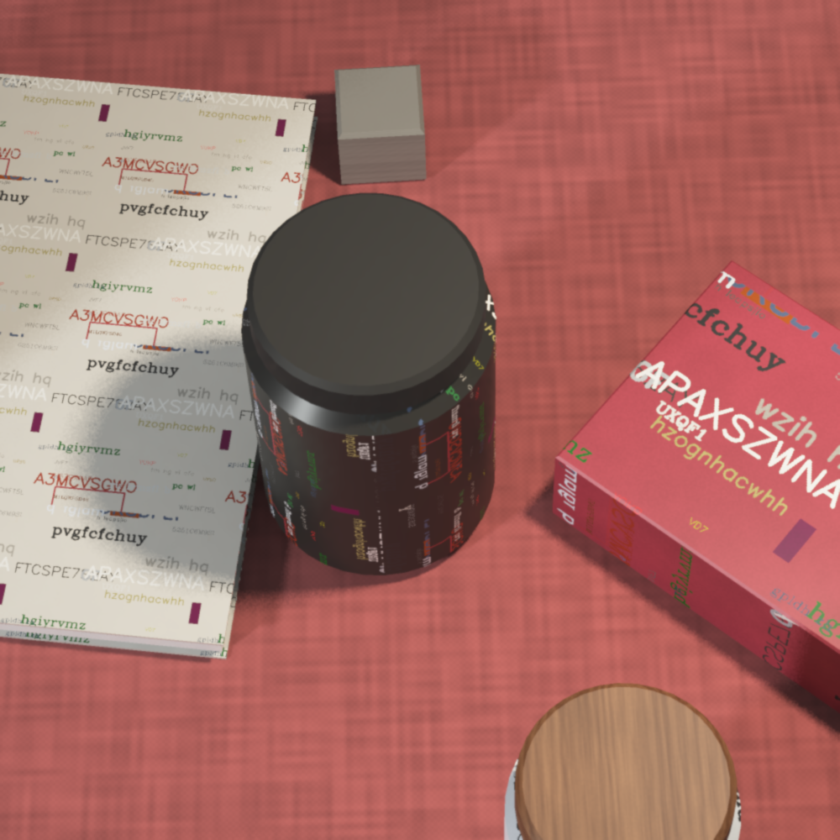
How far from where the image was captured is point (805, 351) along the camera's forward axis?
0.831m

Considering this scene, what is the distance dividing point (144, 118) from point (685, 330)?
21.1 cm

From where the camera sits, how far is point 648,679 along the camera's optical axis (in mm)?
819

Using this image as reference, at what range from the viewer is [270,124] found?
913 millimetres

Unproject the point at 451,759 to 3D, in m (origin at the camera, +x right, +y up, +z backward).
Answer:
(0.010, -0.104, -0.807)

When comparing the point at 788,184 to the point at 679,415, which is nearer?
the point at 679,415

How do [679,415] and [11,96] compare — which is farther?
[11,96]

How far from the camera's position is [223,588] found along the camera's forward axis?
2.708ft

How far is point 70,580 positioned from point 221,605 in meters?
0.049

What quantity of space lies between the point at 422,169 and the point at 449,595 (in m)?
0.159

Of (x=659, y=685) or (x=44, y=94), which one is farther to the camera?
(x=44, y=94)

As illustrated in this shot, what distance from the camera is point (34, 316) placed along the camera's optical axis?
87.6 centimetres

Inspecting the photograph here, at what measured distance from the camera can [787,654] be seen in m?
0.805

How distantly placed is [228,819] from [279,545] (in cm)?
9.4

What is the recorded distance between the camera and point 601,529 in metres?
0.831

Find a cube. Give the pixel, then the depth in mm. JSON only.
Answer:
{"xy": [380, 124], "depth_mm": 889}

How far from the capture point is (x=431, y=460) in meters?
0.776

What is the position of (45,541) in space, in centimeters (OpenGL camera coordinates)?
(-11.9, -3.8, -83.5)
